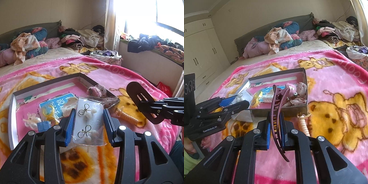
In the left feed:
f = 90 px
[request] Between point <54, 67> and the white earring card located at <88, 123>, what's closest to the camera?
(a) point <54, 67>
(b) the white earring card located at <88, 123>
[reply] b
[request] Between point <25, 66> and point <146, 93>, what's closest to the camera?
(a) point <25, 66>
(b) point <146, 93>
[reply] b
[request] Between point <150, 64> and point <52, 132>, what's closest to the camera?
(a) point <150, 64>
(b) point <52, 132>
[reply] b
